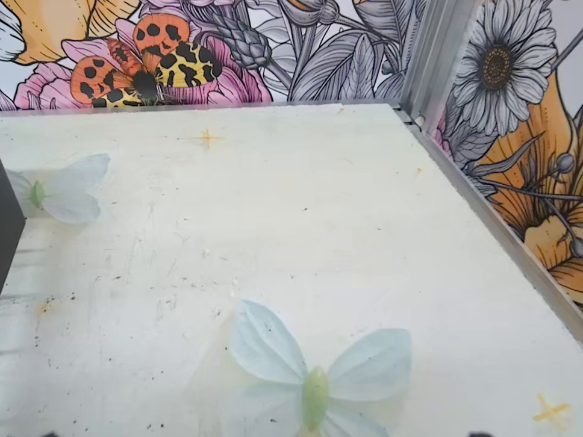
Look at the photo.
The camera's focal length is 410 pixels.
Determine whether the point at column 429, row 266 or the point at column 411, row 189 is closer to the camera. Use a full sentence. In this photo, of the point at column 429, row 266 and the point at column 411, row 189, the one closer to the camera is the point at column 429, row 266.
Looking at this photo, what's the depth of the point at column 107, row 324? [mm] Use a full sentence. The scene depth at the point at column 107, row 324 is 221 mm.
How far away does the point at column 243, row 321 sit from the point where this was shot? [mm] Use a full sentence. The point at column 243, row 321 is at a depth of 233 mm.
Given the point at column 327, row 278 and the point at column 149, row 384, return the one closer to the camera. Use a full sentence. In this photo, of the point at column 327, row 278 and the point at column 149, row 384, the one closer to the camera is the point at column 149, row 384.
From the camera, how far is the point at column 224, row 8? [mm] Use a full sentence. In this image, the depth of the point at column 224, row 8 is roughly 394 mm.
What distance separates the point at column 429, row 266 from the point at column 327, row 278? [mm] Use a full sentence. The distance of the point at column 429, row 266 from the point at column 327, row 278 is about 73 mm.
